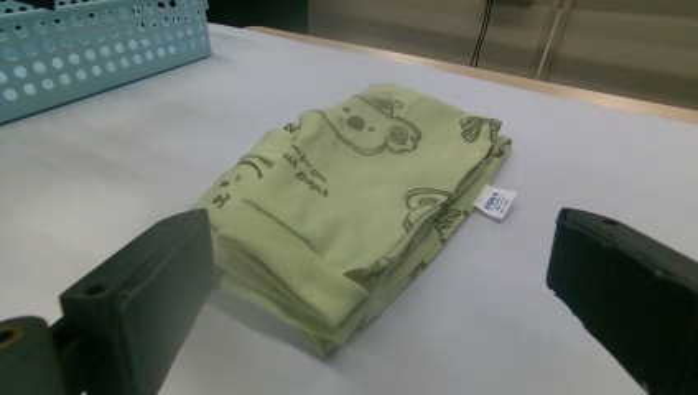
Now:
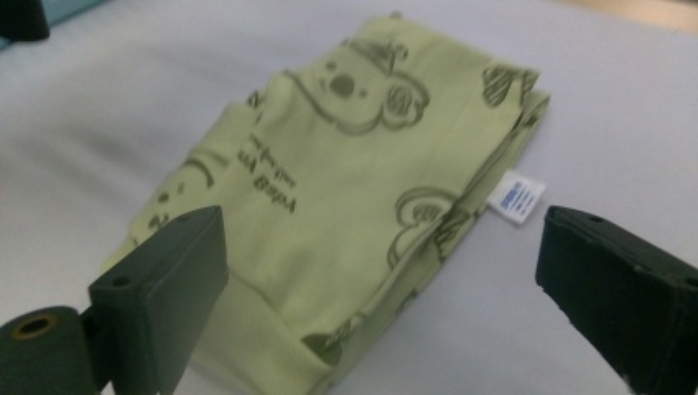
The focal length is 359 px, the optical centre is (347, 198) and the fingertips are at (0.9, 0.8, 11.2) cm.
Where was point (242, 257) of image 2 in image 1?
[293, 217]
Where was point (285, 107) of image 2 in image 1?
[316, 130]
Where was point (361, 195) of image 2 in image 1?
[376, 190]
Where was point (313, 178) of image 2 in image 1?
[339, 179]
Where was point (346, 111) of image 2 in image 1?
[360, 139]
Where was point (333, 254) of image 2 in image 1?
[360, 224]
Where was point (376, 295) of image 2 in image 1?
[397, 247]
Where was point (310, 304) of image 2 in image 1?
[345, 253]
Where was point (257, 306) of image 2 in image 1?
[306, 251]
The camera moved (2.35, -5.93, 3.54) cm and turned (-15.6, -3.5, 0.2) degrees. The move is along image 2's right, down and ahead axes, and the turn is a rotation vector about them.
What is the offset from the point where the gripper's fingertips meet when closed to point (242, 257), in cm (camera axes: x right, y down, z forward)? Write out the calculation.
Match in image 1: (293, 217)
Lens distortion: small
With the camera's turn undone = (293, 217) rotated by (15.6, 3.5, -0.2) degrees = (314, 118)
Parallax in y = 118 - 257 = -139 px
Pixels from centre = 118 - 198 = -80 px
Depth = (focal length * move down - pixels from centre * move ahead) / parallax = (359 * (-5.93) - (-80) * 3.54) / (-139) = (-2128.87 - (-283.2)) / (-139) = -1845.67 / (-139) = 13.3 cm
Right of the camera = (x - centre x) * depth / focal length = (242 - 347) * 13.3 / 359 = -3.9 cm
Down from the camera = (y - centre y) * depth / focal length = (257 - 198) * 13.3 / 359 = 2.2 cm
From the fingertips = (right, down, depth) - fingertips = (-3.9, 2.2, 13.3) - (0.9, 0.8, 11.2) = (-4.8, 1.4, 2.1) cm
Between the fingers? no
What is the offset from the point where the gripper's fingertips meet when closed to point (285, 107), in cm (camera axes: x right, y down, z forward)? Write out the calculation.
Match in image 1: (316, 130)
Lens distortion: small
With the camera's turn undone = (316, 130) rotated by (15.6, 3.5, -0.2) degrees = (336, 21)
Parallax in y = 21 - 107 = -86 px
Pixels from centre = 21 - 198 = -177 px
Depth = (focal length * move down - pixels from centre * move ahead) / parallax = (359 * (-5.93) - (-177) * 3.54) / (-86) = (-2128.87 - (-626.58)) / (-86) = -1502.29 / (-86) = 17.5 cm
Right of the camera = (x - centre x) * depth / focal length = (285 - 347) * 17.5 / 359 = -3.0 cm
Down from the camera = (y - centre y) * depth / focal length = (107 - 198) * 17.5 / 359 = -4.4 cm
From the fingertips = (right, down, depth) - fingertips = (-3.0, -4.4, 17.5) - (0.9, 0.8, 11.2) = (-3.9, -5.2, 6.3) cm
Between the fingers? no
